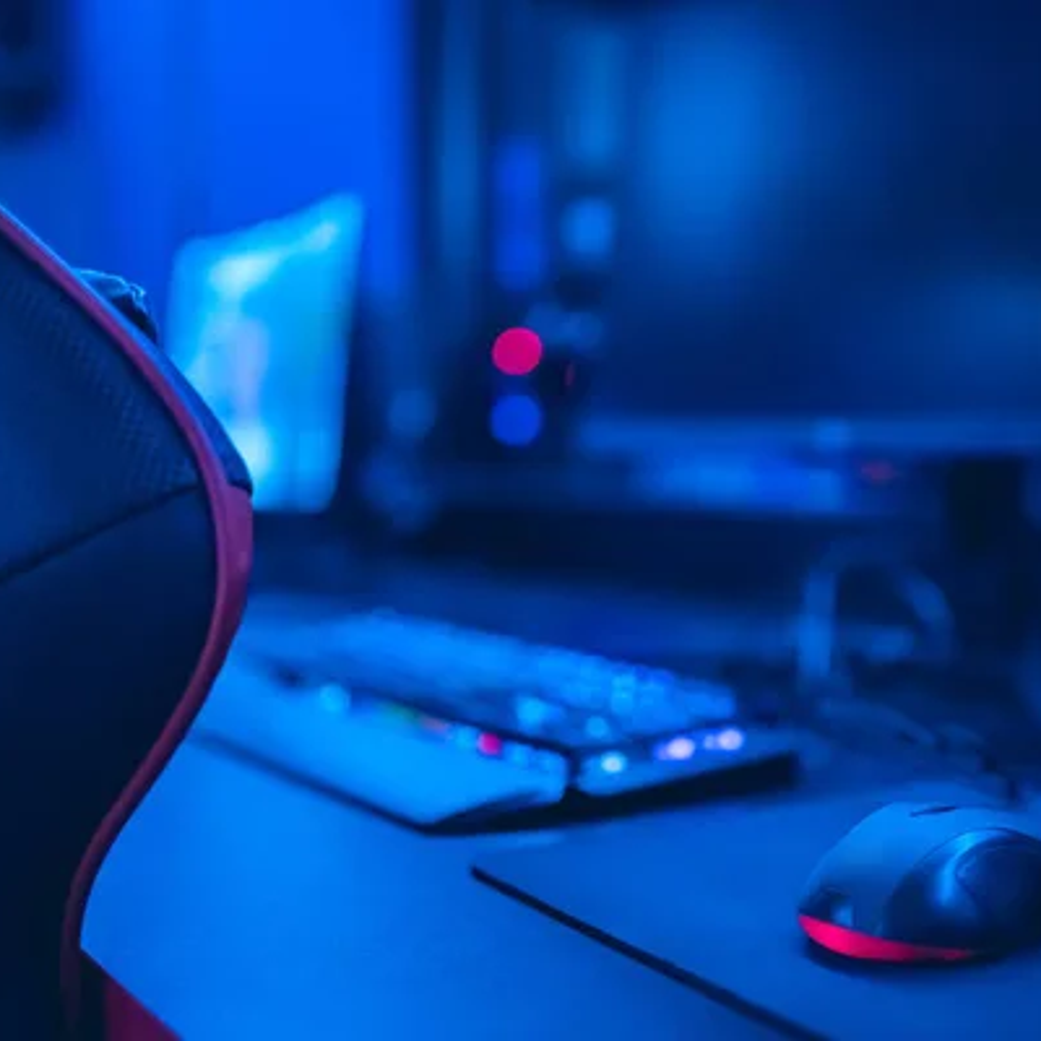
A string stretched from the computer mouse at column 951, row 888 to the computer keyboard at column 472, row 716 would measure 33.1cm.
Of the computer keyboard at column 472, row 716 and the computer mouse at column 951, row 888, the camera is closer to the computer mouse.
